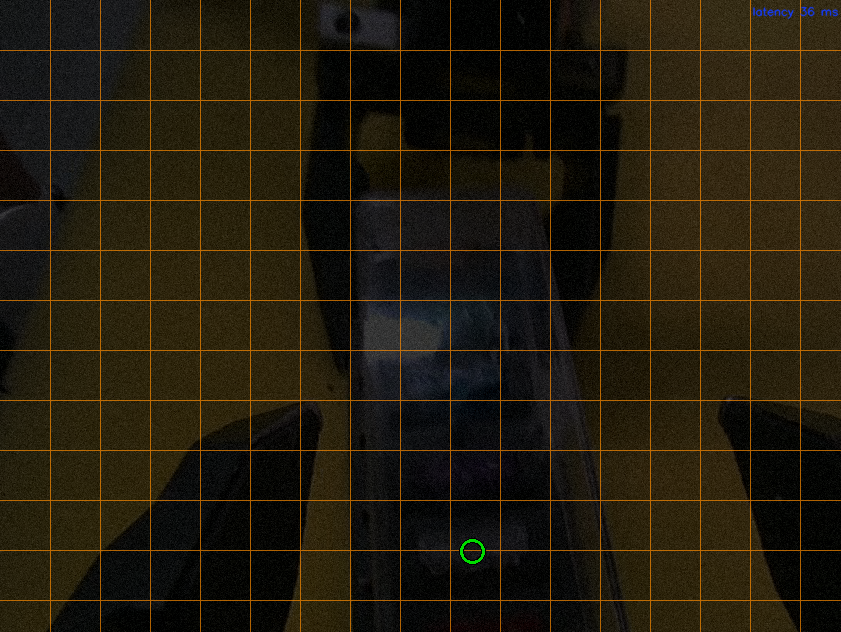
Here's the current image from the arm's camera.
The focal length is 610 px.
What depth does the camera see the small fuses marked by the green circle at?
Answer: About 11.6 centimeters
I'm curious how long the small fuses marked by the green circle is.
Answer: About 2.1 centimeters
